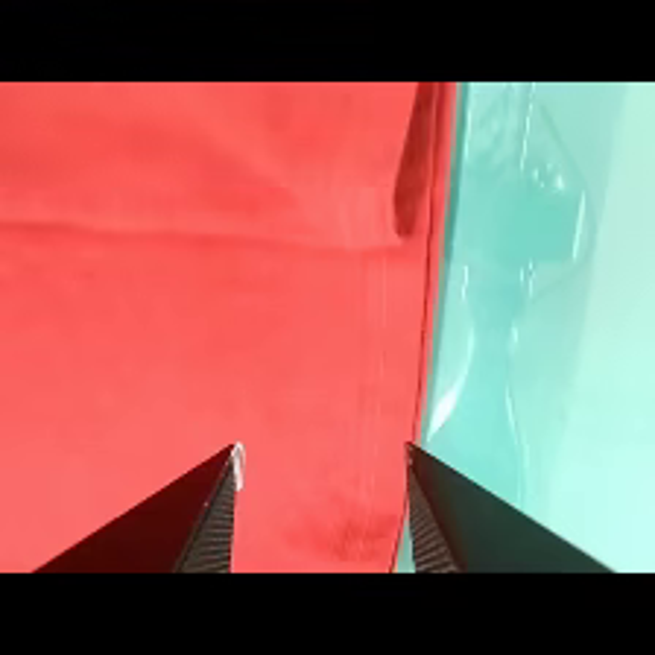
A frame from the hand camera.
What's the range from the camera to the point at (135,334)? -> Approx. 30.1 cm
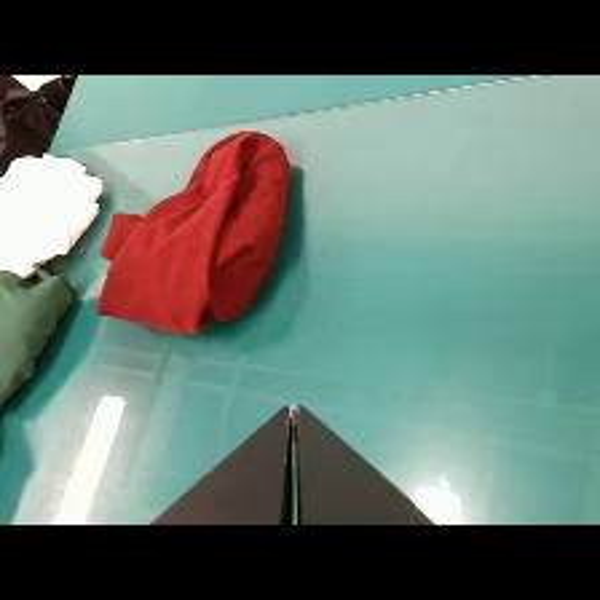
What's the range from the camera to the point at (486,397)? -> Approx. 47.7 cm
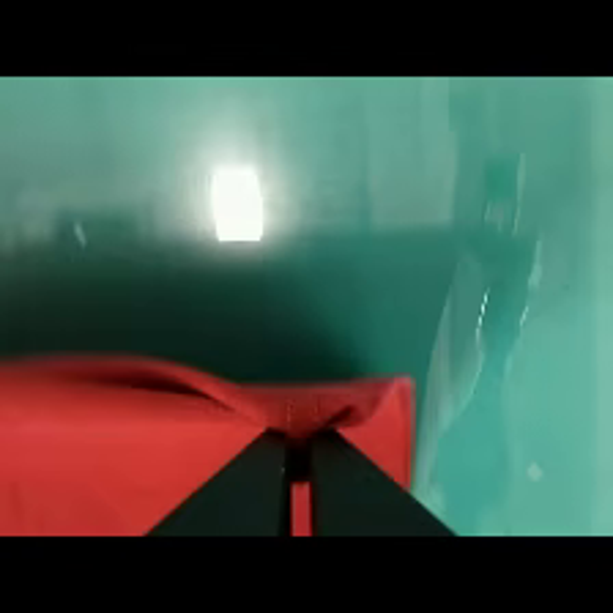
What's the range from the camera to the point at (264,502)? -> Approx. 11.6 cm
